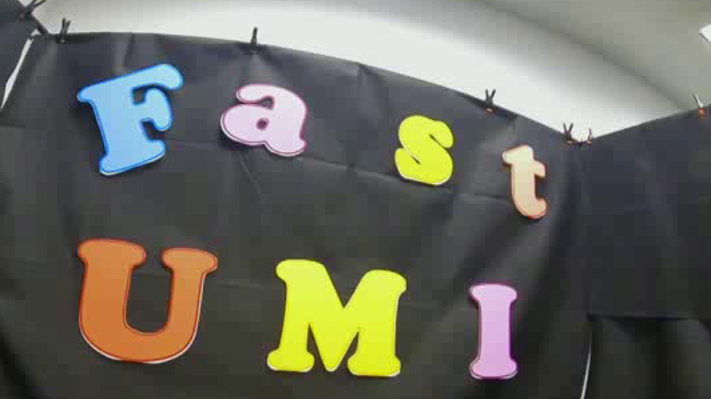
the point at (362, 223) observed depth:
102 cm
the point at (449, 68) distance from lens:
131 cm
extra camera distance the point at (476, 68) compared to the point at (151, 334):
59 cm
the point at (166, 32) depth from viewpoint:
108 cm
